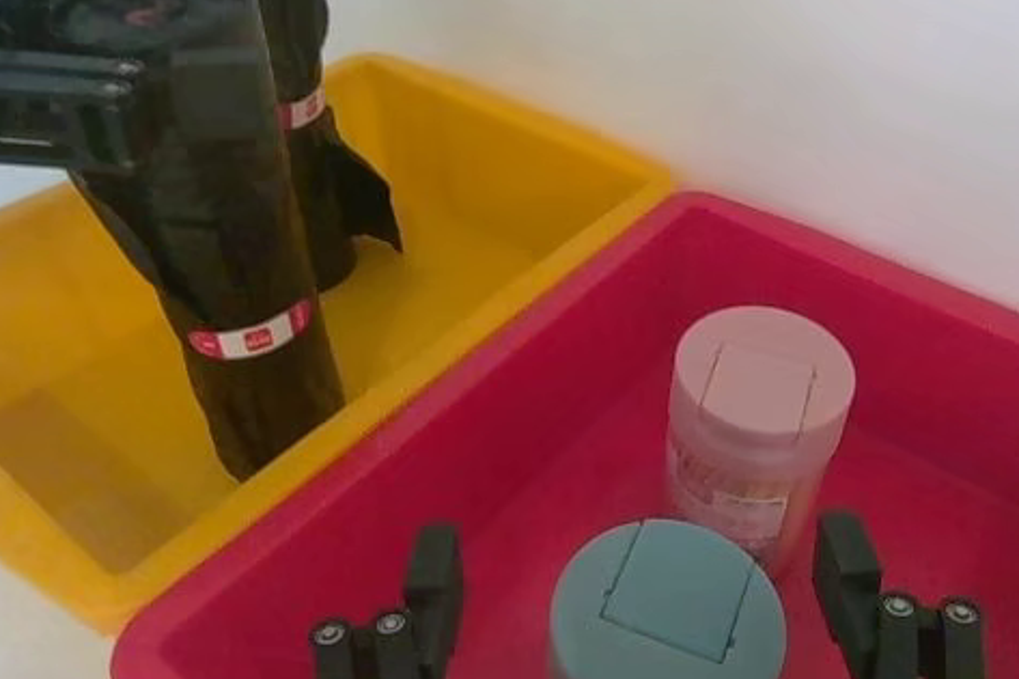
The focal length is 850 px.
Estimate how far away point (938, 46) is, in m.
0.251
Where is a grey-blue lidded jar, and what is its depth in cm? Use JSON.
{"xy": [666, 624], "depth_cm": 17.4}
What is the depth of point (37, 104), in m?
0.172
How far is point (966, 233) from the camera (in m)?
0.276
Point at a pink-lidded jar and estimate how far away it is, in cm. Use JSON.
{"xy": [757, 397], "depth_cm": 22.5}
